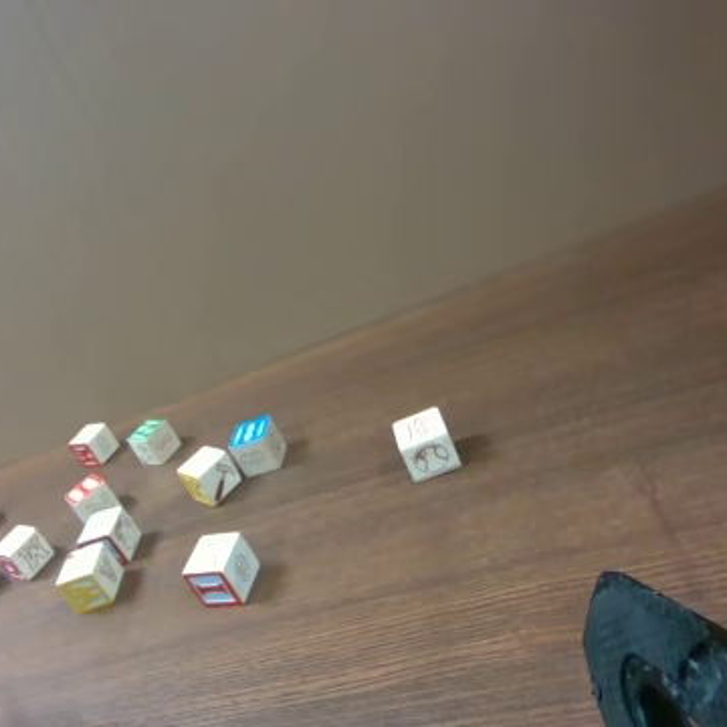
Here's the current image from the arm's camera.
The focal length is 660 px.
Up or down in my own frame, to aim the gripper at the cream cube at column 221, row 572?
Down

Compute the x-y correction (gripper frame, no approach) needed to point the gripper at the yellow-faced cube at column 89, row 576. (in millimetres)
119 millimetres to the left and 231 millimetres down

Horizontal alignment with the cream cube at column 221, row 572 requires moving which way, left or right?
Left

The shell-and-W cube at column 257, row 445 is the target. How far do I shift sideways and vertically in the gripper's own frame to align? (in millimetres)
12 millimetres to the left and 180 millimetres down

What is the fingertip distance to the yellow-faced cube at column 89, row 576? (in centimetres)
Roughly 36.4 centimetres

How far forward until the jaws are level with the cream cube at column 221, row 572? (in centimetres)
Roughly 21.1 centimetres

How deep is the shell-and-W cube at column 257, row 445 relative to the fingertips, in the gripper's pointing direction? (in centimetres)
Roughly 33.4 centimetres

